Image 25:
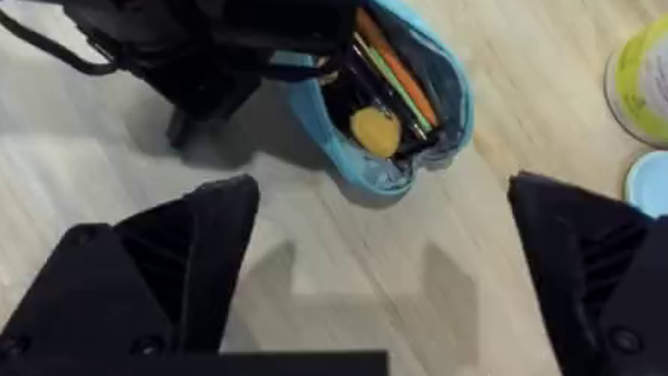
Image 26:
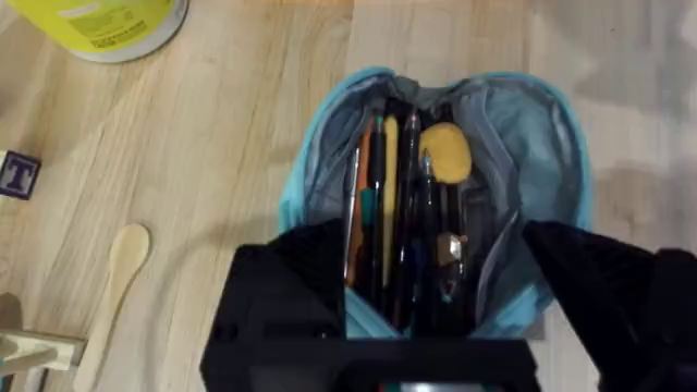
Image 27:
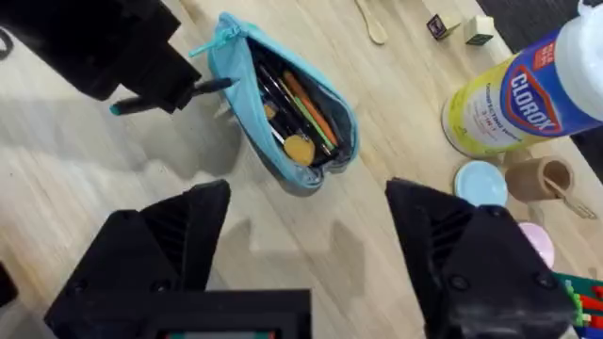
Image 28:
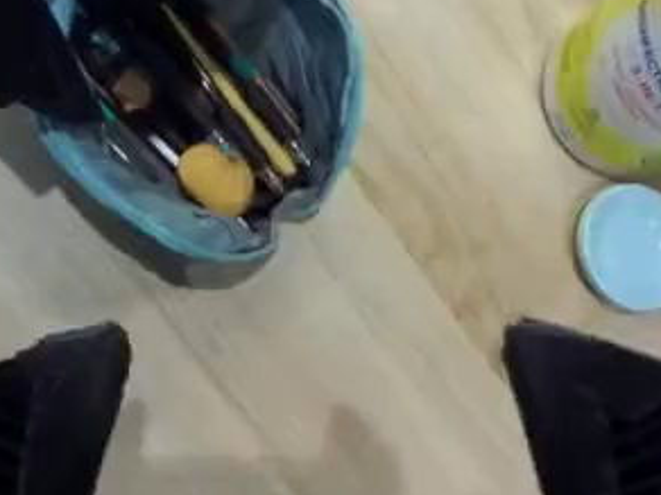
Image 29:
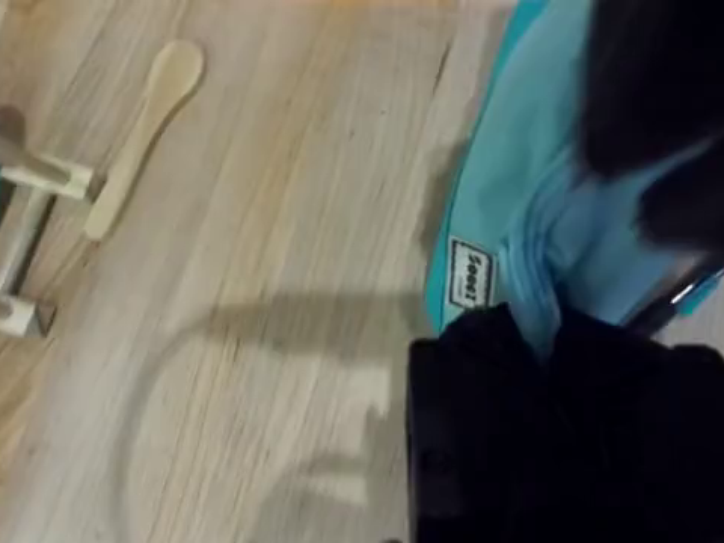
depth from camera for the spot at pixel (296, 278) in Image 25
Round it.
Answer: 43 cm
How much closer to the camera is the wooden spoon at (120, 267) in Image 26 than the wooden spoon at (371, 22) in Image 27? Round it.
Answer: 23 cm
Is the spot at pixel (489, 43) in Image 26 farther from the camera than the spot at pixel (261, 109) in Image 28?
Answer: no
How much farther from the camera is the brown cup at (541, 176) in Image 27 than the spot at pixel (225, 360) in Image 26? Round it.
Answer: 35 cm
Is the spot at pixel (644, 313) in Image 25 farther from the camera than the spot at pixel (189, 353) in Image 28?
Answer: no
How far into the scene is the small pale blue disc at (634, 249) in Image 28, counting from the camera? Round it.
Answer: 52 cm
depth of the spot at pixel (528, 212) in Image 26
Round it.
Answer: 23 cm
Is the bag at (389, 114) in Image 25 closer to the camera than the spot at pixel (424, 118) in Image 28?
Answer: yes
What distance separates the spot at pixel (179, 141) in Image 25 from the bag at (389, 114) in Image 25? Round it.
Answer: 16 cm
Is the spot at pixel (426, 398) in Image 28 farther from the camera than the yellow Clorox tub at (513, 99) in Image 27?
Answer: yes
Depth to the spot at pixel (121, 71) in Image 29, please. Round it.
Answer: 29 cm
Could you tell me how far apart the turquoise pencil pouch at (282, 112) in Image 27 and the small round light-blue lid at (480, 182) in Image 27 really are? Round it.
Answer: 29 cm
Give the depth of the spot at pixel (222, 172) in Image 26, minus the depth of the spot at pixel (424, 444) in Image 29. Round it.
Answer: 18 cm
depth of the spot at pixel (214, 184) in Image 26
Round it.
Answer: 28 cm
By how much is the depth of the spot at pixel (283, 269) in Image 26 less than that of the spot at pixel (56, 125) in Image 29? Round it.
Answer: 16 cm
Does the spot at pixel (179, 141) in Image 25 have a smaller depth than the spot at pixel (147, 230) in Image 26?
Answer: no
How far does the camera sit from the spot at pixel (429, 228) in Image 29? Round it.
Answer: 27 cm
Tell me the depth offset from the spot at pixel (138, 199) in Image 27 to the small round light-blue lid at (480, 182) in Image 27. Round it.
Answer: 8 cm
